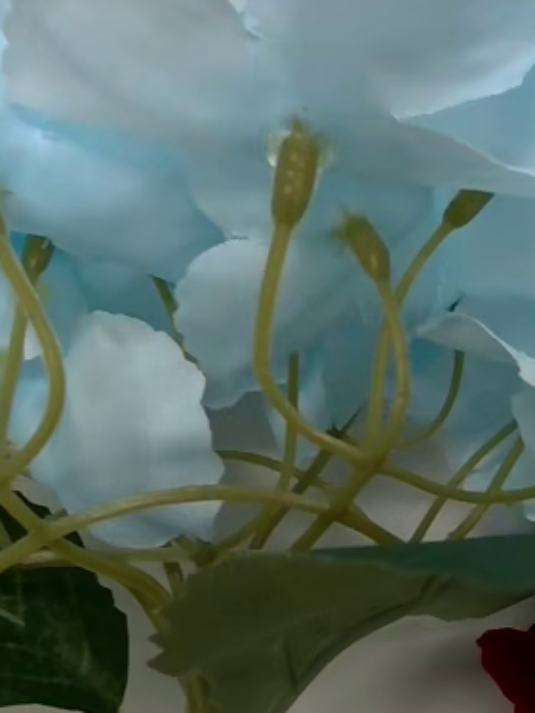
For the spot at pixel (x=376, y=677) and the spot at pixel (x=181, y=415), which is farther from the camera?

The spot at pixel (x=376, y=677) is farther.

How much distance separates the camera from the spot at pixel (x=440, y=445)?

Roughly 14.3 centimetres from the viewpoint.

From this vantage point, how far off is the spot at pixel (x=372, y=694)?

Its depth is about 13.9 centimetres.

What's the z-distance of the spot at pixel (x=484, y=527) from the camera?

14.1 centimetres or so.

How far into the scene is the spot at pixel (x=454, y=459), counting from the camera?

It's roughly 14.4 centimetres from the lens.

